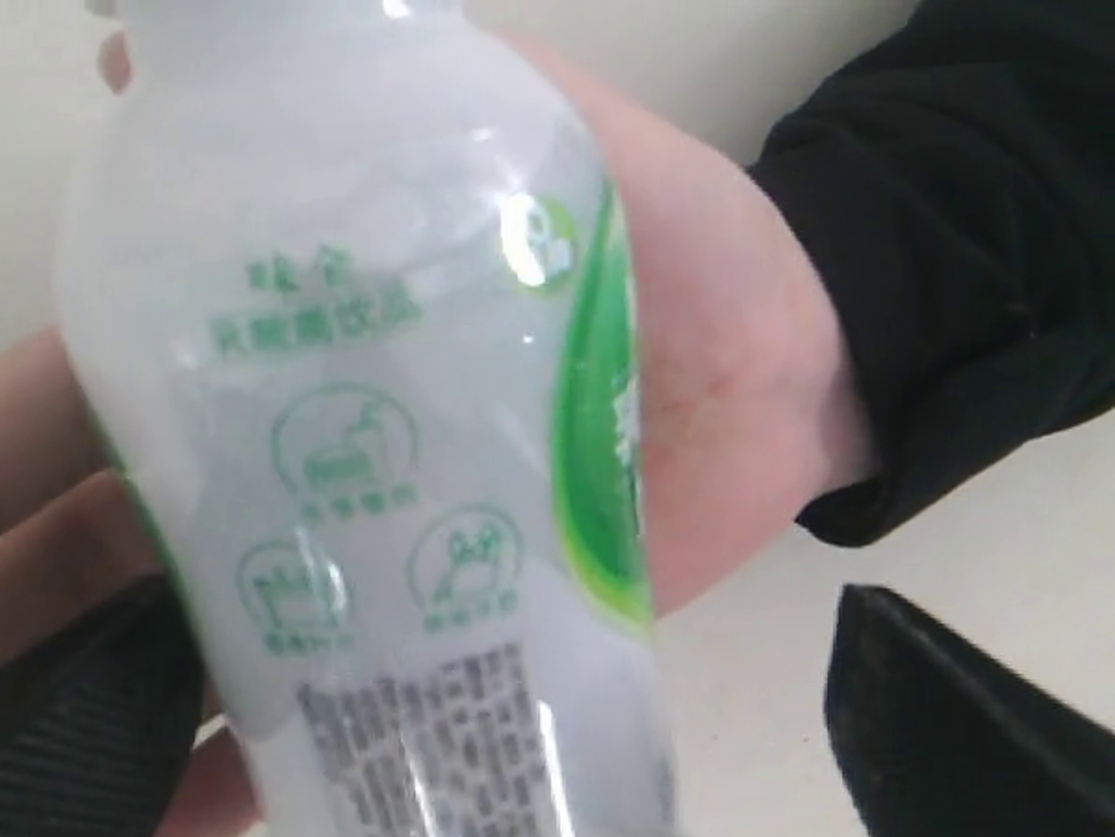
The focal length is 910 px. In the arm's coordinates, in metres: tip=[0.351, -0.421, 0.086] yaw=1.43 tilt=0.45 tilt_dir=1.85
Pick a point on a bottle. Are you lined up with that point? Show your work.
Bottle: pixel (394, 466)
Spot straight below the gripper: (350, 471)
Gap right in the image ≈ -0.025 m, after correcting for the viewing angle (in raw pixels, the point is right of the landing spot)
Gap up in the image ≈ 0.032 m
Image right, in the arm's axes = (cos(yaw), sin(yaw)) = (cos(1.43), sin(1.43)) = (0.140, 0.990)
Image up, in the arm's axes = (-sin(yaw), cos(yaw)) = (-0.990, 0.140)
Move = gap right * image right + gap up * image up = -0.025 * (0.140, 0.990) + 0.032 * (-0.990, 0.140) = (-0.035, -0.020) m
Goal = tip + move = (0.351, -0.421) + (-0.035, -0.020) = (0.316, -0.441) m
Length of the move = sqrt((-0.035)^2 + (-0.020)^2) = 0.040 m
Lined up (within 0.02 m)? 0.040 >= 0.02, so no
